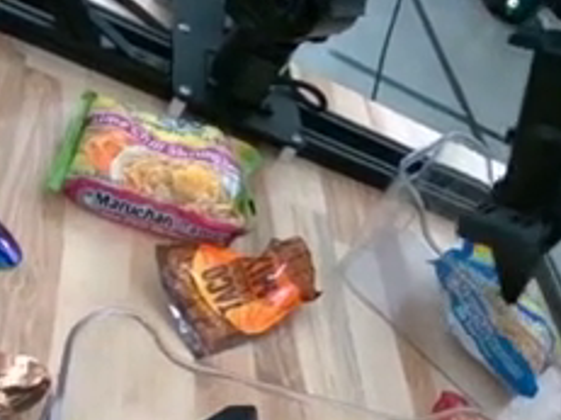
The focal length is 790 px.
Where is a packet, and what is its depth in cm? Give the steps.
Pixel: (154, 171)
Endpoints: (62, 144), (249, 198)
Size in pixels = √((249 − 62)² + (198 − 144)²) = 195 px
True size ≈ 13.3 cm
Distance = focal length × true size / size in pixels = 790 × 13.3 / 195 = 53.9 cm
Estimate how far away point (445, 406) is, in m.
0.556
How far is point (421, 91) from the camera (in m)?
3.581
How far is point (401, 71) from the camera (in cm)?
360.1
